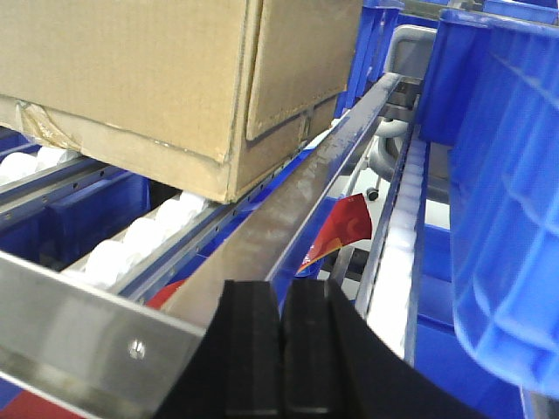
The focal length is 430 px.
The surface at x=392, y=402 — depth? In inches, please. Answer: approximately 2.7 in
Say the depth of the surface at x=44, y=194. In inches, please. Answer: approximately 14.9 in
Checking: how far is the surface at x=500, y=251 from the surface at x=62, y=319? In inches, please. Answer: approximately 9.1 in
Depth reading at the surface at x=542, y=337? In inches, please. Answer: approximately 8.4 in
